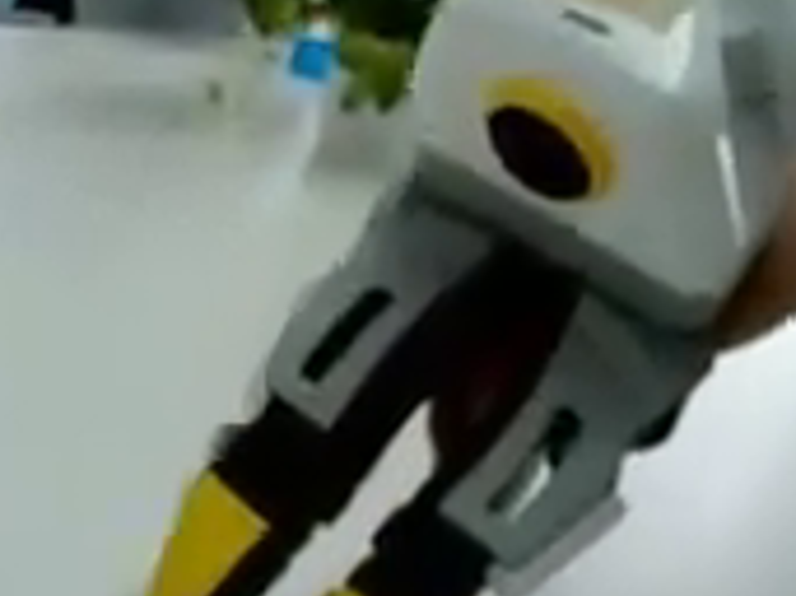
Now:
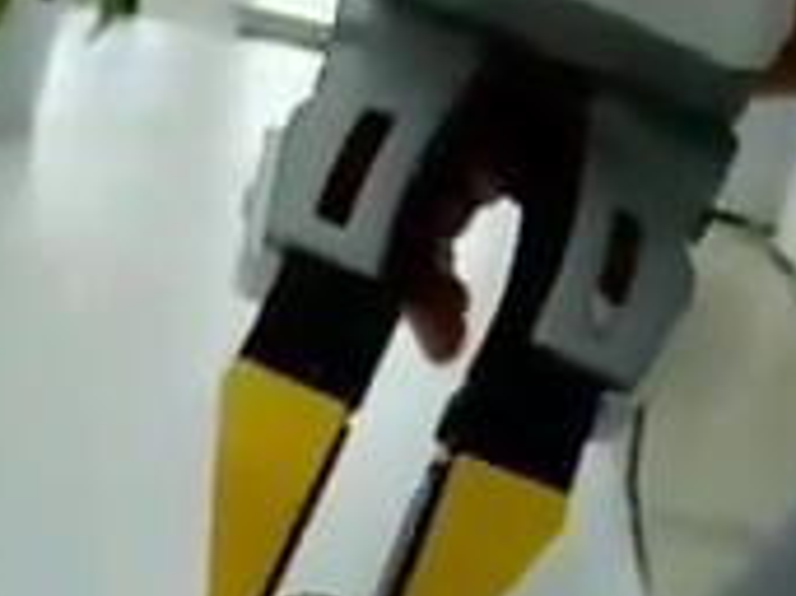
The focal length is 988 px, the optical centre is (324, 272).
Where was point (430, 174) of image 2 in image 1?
moved
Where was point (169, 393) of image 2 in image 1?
hidden
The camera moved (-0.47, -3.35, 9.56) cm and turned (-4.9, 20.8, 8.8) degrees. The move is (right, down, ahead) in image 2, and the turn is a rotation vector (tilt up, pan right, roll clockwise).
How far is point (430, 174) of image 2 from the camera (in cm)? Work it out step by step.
Same point in image 1: it moved, so can't triangulate
Depth by eye ~ 18.2 cm
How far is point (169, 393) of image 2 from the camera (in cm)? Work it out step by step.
Same point in image 1: hidden, so can't triangulate
Depth by eye ~ 42.5 cm
